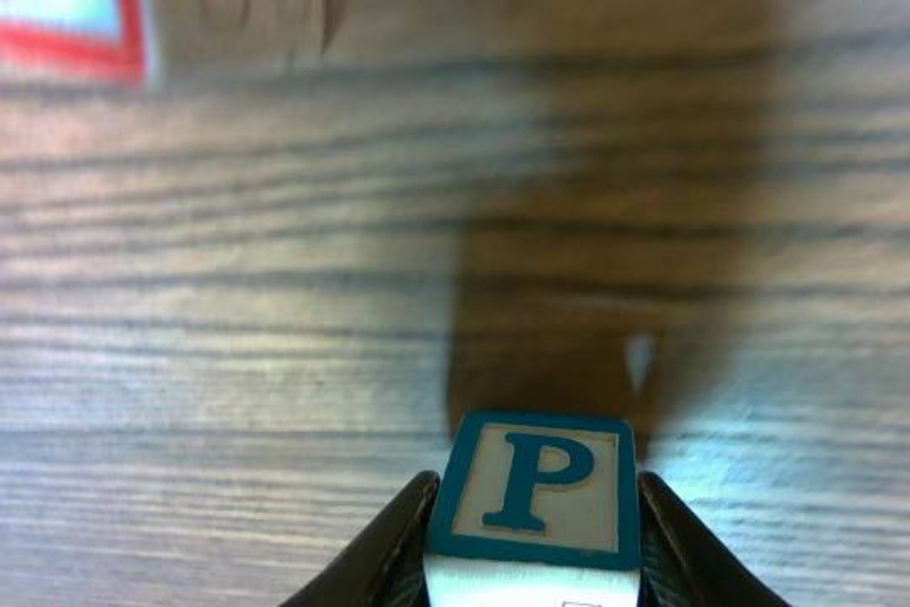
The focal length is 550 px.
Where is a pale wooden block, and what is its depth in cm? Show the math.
Pixel: (533, 531)
Opposite edges: (435, 509), (637, 509)
Size in pixels = 637 - 435 = 202 px
Actual size ~ 2.9 cm
Distance = focal length * actual size / size in pixels = 550 * 2.9 / 202 = 7.9 cm
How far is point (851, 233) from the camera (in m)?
0.076
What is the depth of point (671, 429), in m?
0.096
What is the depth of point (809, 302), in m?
0.081
